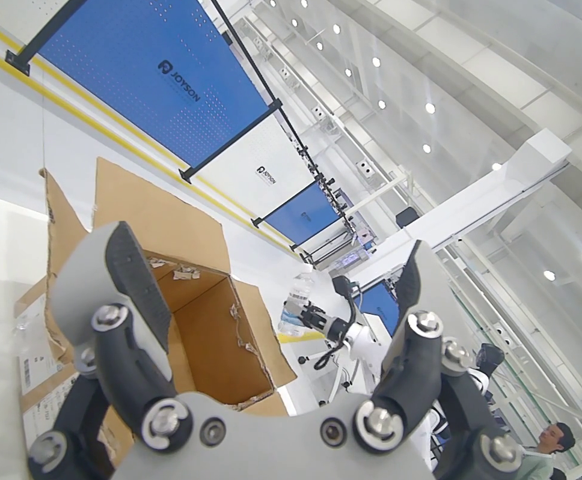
In this picture, how far from the camera is point <113, 89>? No need to be exact.
185 centimetres
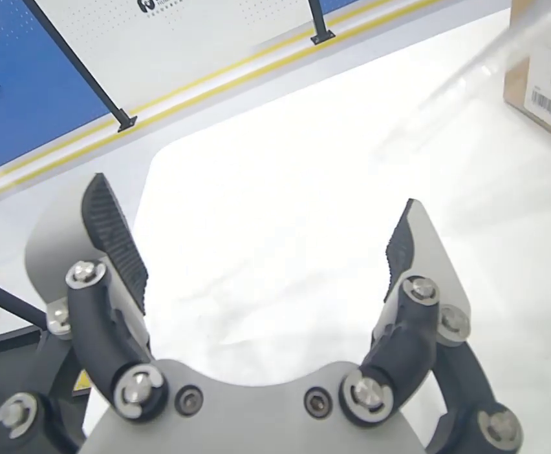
In this picture, how far from the camera is point <88, 83>? No need to be exact.
177 centimetres
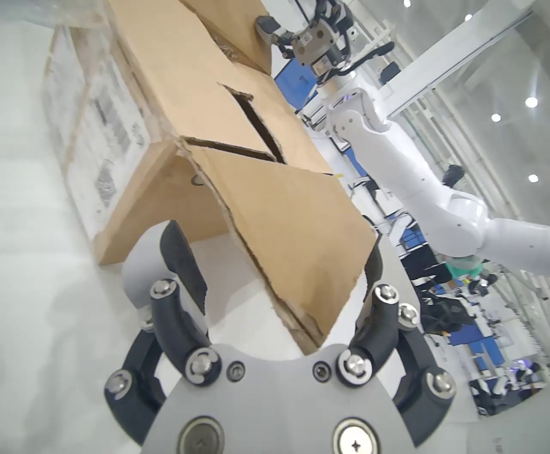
In this picture, how far from the camera is point <483, 148>? No need to be exact.
644 centimetres
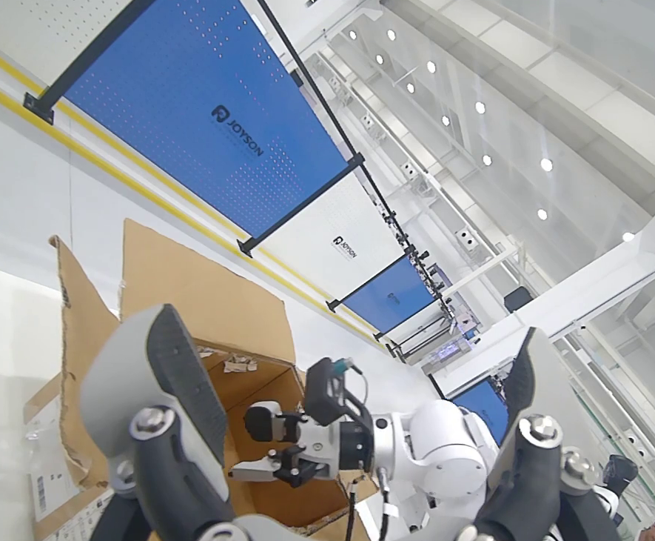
In this picture, how far from the camera is point <212, 14>? No need to be exact.
182 centimetres
